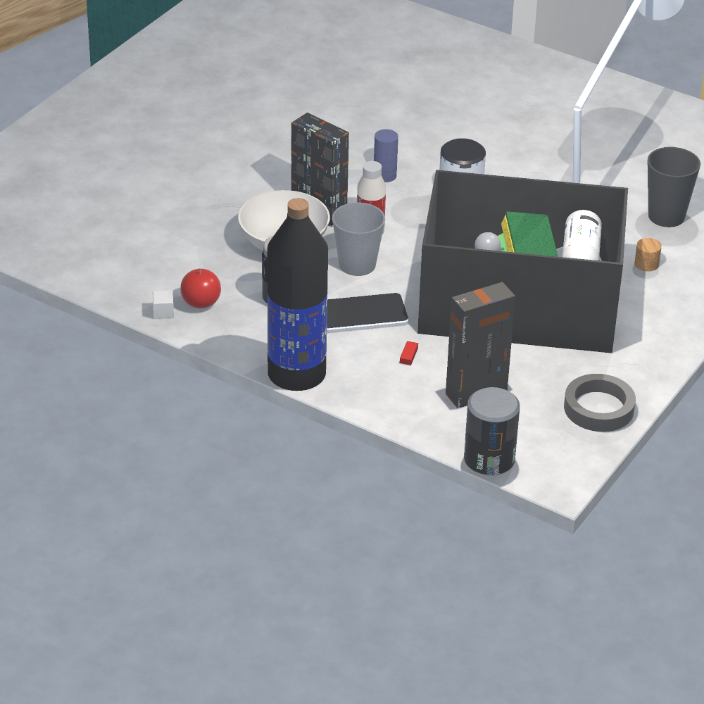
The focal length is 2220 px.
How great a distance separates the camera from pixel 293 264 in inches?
124.63

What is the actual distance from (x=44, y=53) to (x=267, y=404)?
4.809ft

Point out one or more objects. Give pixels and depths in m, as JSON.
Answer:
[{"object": "cup", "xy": [671, 184], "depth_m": 3.588}, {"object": "can", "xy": [491, 431], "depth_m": 3.119}]

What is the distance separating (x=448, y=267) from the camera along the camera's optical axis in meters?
3.336

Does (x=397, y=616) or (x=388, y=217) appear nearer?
(x=388, y=217)

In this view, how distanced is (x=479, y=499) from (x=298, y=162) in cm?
101.1

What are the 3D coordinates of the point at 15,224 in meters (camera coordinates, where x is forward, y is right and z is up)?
(3.621, -0.550, 0.207)

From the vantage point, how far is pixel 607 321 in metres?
3.360

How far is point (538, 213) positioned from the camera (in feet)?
11.454

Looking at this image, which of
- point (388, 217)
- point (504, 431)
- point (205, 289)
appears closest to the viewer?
point (504, 431)

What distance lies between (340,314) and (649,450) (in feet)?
4.019

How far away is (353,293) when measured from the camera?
3500mm

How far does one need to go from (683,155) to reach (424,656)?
1.041 m

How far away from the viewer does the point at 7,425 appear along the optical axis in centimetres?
448.9

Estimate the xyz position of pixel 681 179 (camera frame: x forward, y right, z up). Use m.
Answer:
(3.580, 0.531, 0.278)

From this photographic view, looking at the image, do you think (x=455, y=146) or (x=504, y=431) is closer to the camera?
(x=504, y=431)

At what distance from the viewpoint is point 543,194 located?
346.7 cm

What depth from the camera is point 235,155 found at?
378.9 cm
